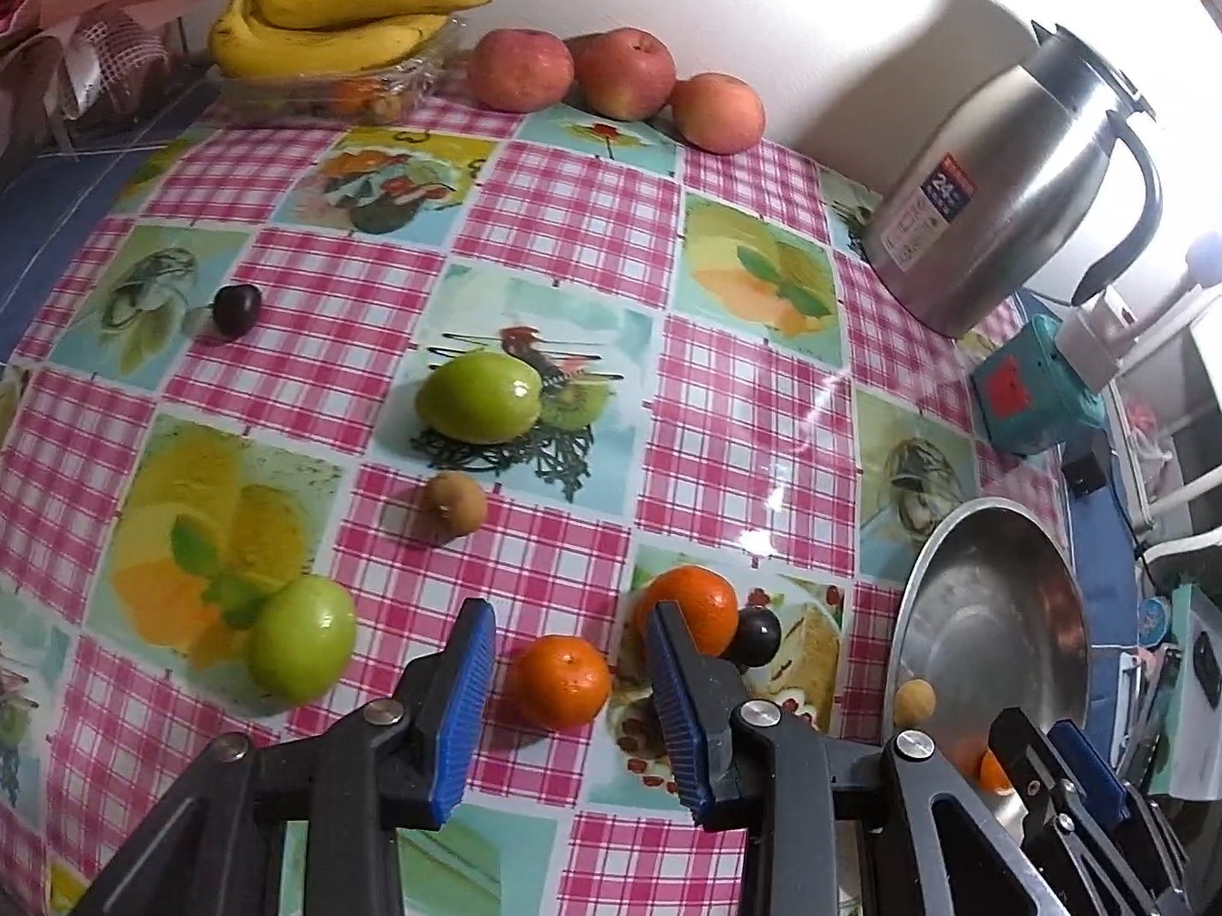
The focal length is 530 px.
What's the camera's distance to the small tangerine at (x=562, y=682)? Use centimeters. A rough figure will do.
17
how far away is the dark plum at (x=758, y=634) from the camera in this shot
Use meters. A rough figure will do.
0.20
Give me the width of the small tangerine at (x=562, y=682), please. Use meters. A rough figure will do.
0.04
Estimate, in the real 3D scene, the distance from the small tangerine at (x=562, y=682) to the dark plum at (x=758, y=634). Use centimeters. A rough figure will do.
9
